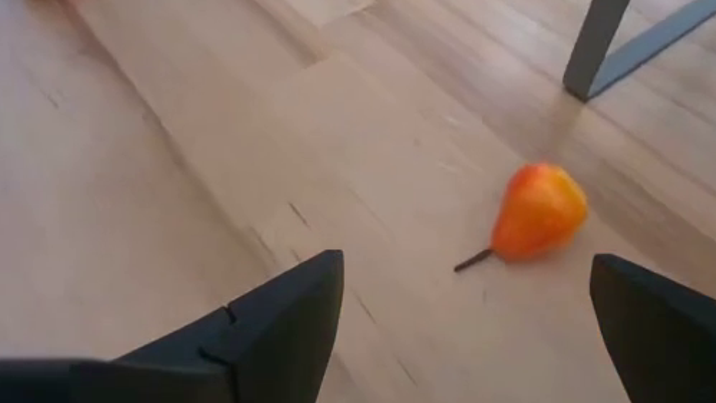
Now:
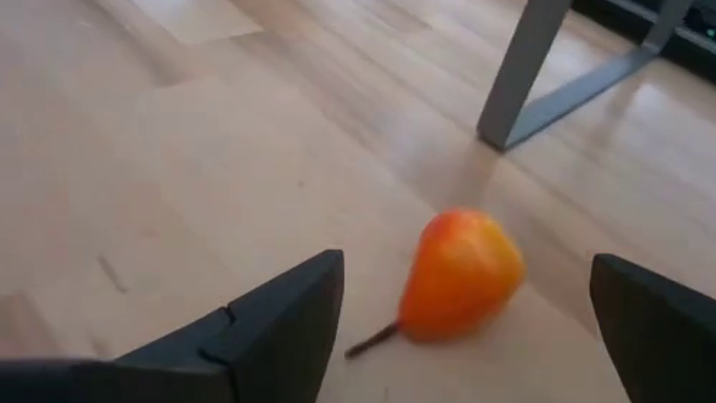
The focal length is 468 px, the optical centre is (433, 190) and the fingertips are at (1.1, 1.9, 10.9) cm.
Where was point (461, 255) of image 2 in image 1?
[537, 200]
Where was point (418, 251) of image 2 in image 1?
[505, 195]
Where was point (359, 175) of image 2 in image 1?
[461, 132]
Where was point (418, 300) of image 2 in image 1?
[504, 233]
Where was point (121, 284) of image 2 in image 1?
[304, 220]
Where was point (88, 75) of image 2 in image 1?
[253, 62]
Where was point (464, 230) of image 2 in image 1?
[540, 179]
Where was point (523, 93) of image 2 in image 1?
[604, 44]
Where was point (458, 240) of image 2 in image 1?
[535, 187]
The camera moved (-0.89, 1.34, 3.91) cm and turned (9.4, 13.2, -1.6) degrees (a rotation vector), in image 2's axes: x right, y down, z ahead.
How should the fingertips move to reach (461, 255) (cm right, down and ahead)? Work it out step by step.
Same point in image 1: (537, 200)
Lens distortion: small
Without the rotation = (537, 200) rotated by (-9.4, -13.2, 1.6) degrees = (427, 278)
Shift in x = 427 - 461 = -34 px
Pixels from centre = 427 - 433 = -6 px
Depth = (focal length * move right - pixels from centre * move ahead) / shift = (468 * (-0.89) - (-6) * 3.91) / (-34) = (-416.52 - (-23.46)) / (-34) = -393.06 / (-34) = 11.6 cm
Right of the camera = (x - centre x) * depth / focal length = (461 - 433) * 11.6 / 468 = 0.7 cm
Down from the camera = (y - centre y) * depth / focal length = (255 - 190) * 11.6 / 468 = 1.6 cm
From the fingertips = (right, down, depth) - fingertips = (0.7, 1.6, 11.6) - (1.1, 1.9, 10.9) = (-0.4, -0.3, 0.7) cm
Would closing now pinch that exact spot? maybe
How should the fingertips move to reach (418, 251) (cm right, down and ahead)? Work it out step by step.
Same point in image 1: (505, 195)
Lens distortion: small
Without the rotation = (505, 195) rotated by (-9.4, -13.2, 1.6) degrees = (395, 273)
Shift in x = 395 - 418 = -23 px
Pixels from centre = 395 - 433 = -38 px
Depth = (focal length * move right - pixels from centre * move ahead) / shift = (468 * (-0.89) - (-38) * 3.91) / (-23) = (-416.52 - (-148.58)) / (-23) = -267.94 / (-23) = 11.6 cm
Right of the camera = (x - centre x) * depth / focal length = (418 - 433) * 11.6 / 468 = -0.4 cm
Down from the camera = (y - centre y) * depth / focal length = (251 - 190) * 11.6 / 468 = 1.5 cm
From the fingertips = (right, down, depth) - fingertips = (-0.4, 1.5, 11.6) - (1.1, 1.9, 10.9) = (-1.5, -0.4, 0.7) cm
Would closing now pinch that exact spot? maybe
